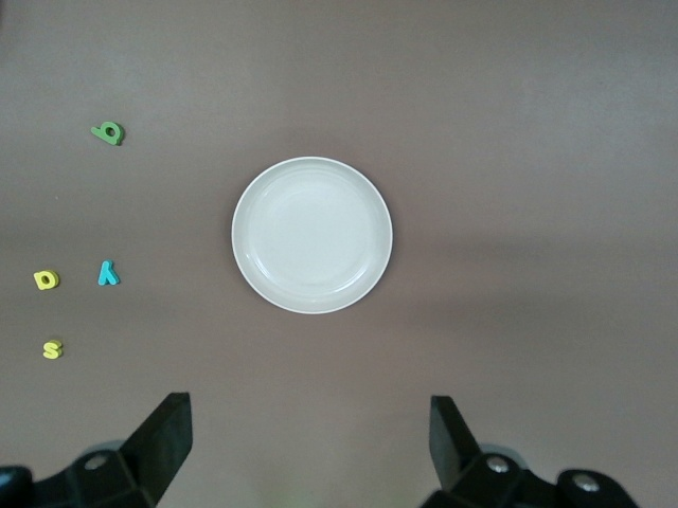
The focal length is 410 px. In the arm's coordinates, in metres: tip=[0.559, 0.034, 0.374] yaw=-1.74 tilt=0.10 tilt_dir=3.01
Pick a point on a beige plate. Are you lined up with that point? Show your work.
Beige plate: at (311, 236)
Going straight down, the gripper lands at: (329, 239)
Offset right in the picture ~ -0.022 m
Offset up in the picture ~ 0.003 m
Picture right, in the arm's axes = (cos(yaw), sin(yaw)) = (cos(-1.74), sin(-1.74)) = (-0.168, -0.986)
Picture up, in the arm's axes = (-sin(yaw), cos(yaw)) = (0.986, -0.168)
Move = offset right * picture right + offset up * picture up = -0.022 * (-0.168, -0.986) + 0.003 * (0.986, -0.168) = (0.007, 0.021) m
New position = tip + move = (0.559, 0.034) + (0.007, 0.021) = (0.566, 0.055) m
Length of the move = sqrt(0.007**2 + 0.021**2) = 0.022 m
Lined up (within 0.02 m)? 0.022 >= 0.02, so no
